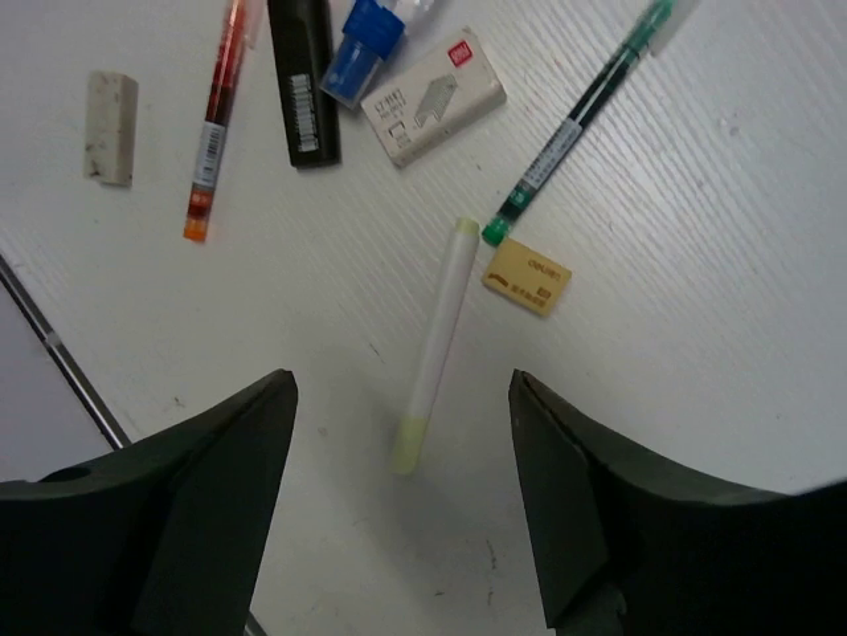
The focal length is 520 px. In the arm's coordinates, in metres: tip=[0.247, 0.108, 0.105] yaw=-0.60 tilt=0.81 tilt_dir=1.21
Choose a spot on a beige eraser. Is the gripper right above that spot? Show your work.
Beige eraser: pixel (522, 274)
Going straight down, the gripper lands at: (459, 341)
Error right in the image ≈ 0.029 m
Error up in the image ≈ 0.031 m
Image right, in the arm's axes = (cos(yaw), sin(yaw)) = (cos(-0.60), sin(-0.60)) = (0.825, -0.565)
Image up, in the arm's axes = (-sin(yaw), cos(yaw)) = (0.565, 0.825)
Move = error right · image right + error up · image up = 0.029 · (0.825, -0.565) + 0.031 · (0.565, 0.825) = (0.041, 0.009) m
Goal = tip + move = (0.247, 0.108) + (0.041, 0.009) = (0.288, 0.117) m
Length of the move = √(0.041² + 0.009²) = 0.042 m
Lined up (within 0.02 m)? 0.042 ≥ 0.02, so no
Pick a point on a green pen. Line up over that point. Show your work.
Green pen: pixel (654, 19)
Going straight down, the gripper lands at: (459, 341)
Error right in the image ≈ 0.077 m
Error up in the image ≈ 0.130 m
Image right, in the arm's axes = (cos(yaw), sin(yaw)) = (cos(-0.60), sin(-0.60)) = (0.825, -0.565)
Image up, in the arm's axes = (-sin(yaw), cos(yaw)) = (0.565, 0.825)
Move = error right · image right + error up · image up = 0.077 · (0.825, -0.565) + 0.130 · (0.565, 0.825) = (0.137, 0.064) m
Goal = tip + move = (0.247, 0.108) + (0.137, 0.064) = (0.384, 0.172) m
Length of the move = √(0.137² + 0.064²) = 0.151 m
Lined up before moving (within 0.02 m)? 0.151 ≥ 0.02, so no
